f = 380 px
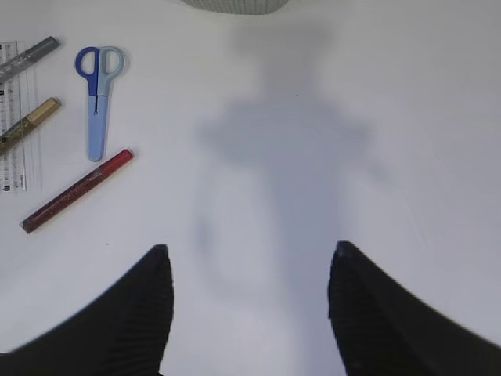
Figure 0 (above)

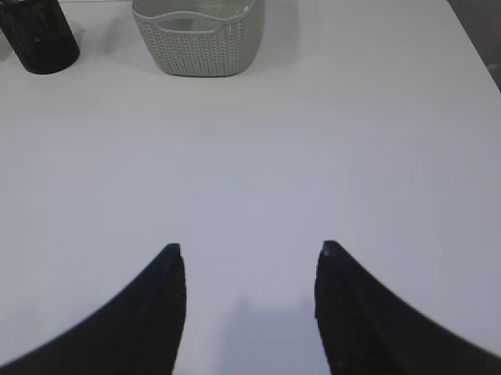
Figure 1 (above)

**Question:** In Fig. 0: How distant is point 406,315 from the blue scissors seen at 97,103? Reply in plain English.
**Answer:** It's about 39.5 cm.

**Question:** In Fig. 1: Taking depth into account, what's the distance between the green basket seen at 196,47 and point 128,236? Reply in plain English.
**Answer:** Straight line: 24.2 cm.

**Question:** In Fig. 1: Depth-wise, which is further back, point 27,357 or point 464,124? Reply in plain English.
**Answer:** That would be point 464,124.

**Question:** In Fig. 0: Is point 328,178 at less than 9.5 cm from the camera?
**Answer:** No.

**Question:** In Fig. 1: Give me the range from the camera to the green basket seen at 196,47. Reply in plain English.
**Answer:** Maybe 47.2 cm.

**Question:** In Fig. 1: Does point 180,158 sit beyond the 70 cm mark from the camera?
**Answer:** No.

